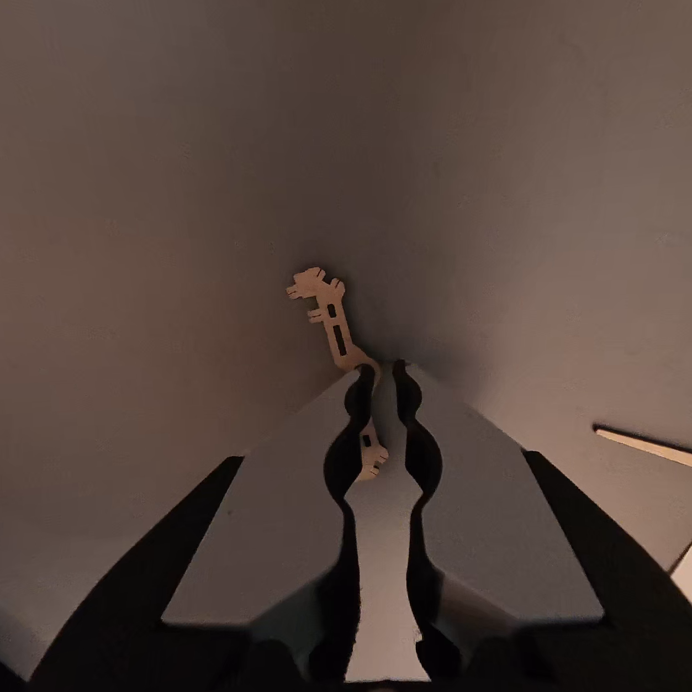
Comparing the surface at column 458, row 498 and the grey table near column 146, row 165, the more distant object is the grey table near column 146, row 165.
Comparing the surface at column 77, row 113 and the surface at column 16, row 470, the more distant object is the surface at column 16, row 470.
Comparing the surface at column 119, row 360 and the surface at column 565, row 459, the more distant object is the surface at column 119, row 360.
